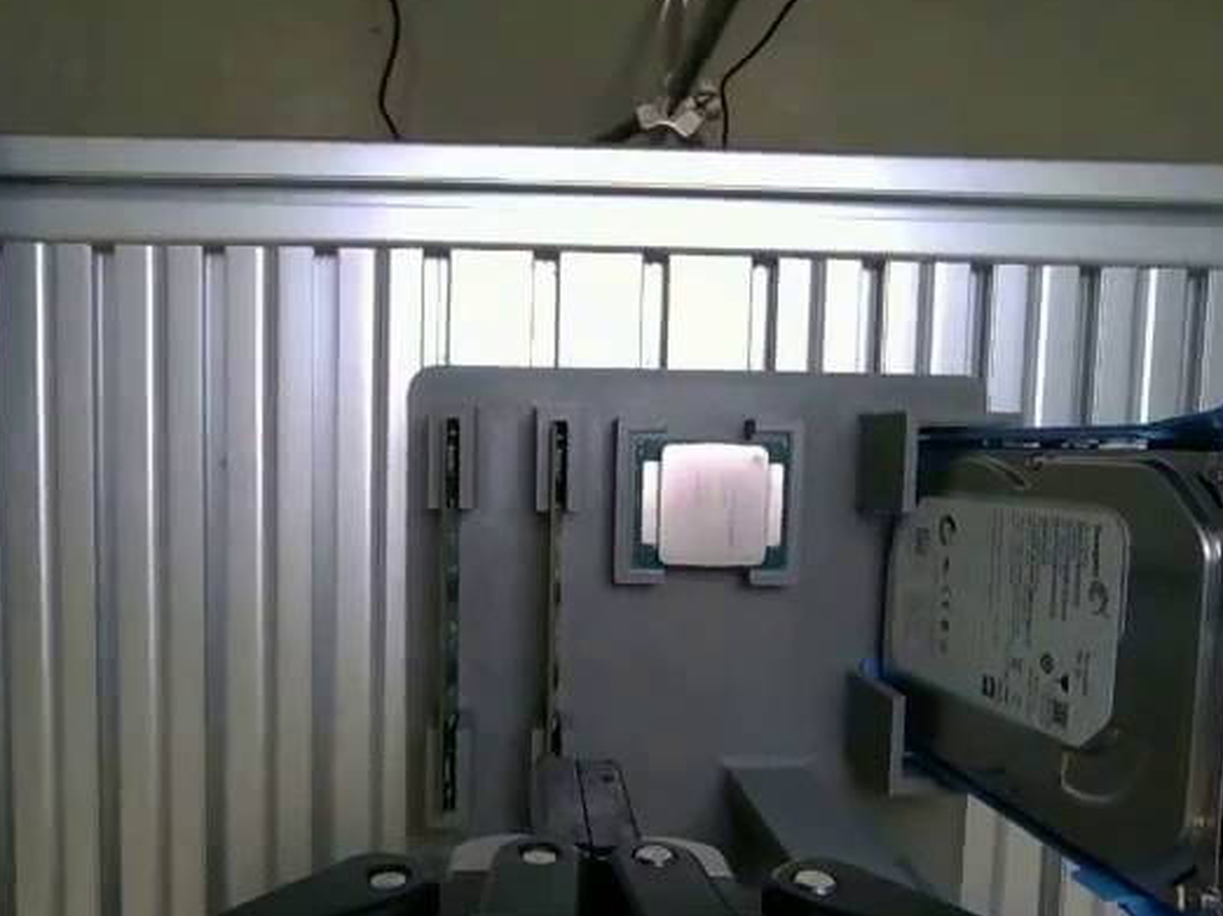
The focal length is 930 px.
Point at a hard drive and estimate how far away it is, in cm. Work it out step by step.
Location: (1036, 626)
Endpoints: (1066, 446), (1066, 849)
Size in pixels = 849 - 446 = 403 px
Real size: about 10.2 cm
Distance = focal length * real size / size in pixels = 930 * 10.2 / 403 = 23.5 cm
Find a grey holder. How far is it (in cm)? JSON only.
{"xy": [687, 694], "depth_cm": 33.4}
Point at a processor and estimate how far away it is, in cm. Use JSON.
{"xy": [713, 504], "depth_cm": 31.6}
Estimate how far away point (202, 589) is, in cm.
33.7
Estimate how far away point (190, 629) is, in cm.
33.8
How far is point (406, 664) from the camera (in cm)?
33.8
